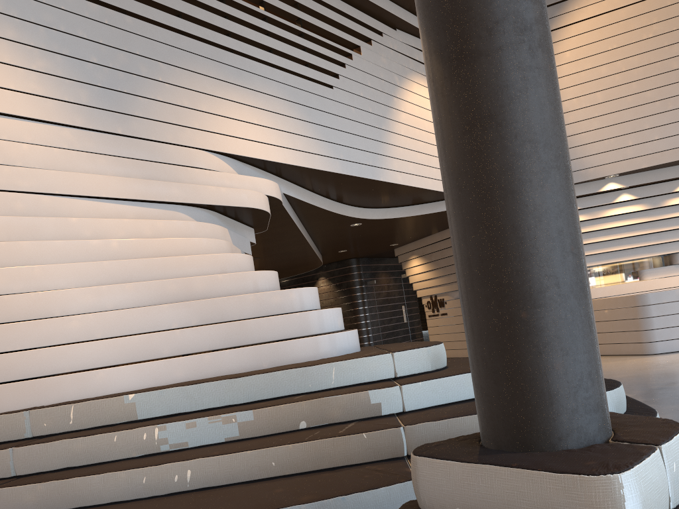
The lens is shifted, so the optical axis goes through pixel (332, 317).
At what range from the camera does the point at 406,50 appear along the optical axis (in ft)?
28.0

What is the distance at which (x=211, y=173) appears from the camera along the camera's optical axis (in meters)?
5.36

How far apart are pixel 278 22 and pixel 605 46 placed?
16.8ft

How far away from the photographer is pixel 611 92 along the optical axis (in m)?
8.56

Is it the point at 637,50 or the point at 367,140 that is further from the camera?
the point at 637,50

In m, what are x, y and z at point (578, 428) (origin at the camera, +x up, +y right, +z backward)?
(-0.30, 0.67, -1.60)

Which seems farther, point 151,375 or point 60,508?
point 151,375

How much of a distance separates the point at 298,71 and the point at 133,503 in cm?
514

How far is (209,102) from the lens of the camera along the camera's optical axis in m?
5.43

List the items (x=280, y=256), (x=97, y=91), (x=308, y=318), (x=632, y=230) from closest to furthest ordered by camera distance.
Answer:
1. (x=308, y=318)
2. (x=97, y=91)
3. (x=632, y=230)
4. (x=280, y=256)

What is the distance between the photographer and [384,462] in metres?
3.11

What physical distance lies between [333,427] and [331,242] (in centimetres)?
828

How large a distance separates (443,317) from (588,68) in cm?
593

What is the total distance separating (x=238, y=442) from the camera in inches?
131

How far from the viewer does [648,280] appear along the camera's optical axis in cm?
950

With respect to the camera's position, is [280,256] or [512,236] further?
[280,256]

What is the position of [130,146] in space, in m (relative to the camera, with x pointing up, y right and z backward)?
(1.39, -1.64, -4.72)

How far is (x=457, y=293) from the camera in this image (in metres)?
12.5

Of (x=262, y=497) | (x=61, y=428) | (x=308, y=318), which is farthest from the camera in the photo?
(x=308, y=318)

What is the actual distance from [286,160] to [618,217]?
584 centimetres

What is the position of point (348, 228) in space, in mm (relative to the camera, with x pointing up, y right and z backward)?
(1524, 268, -9959)

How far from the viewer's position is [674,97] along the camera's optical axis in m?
8.23

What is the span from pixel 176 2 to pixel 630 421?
524 centimetres
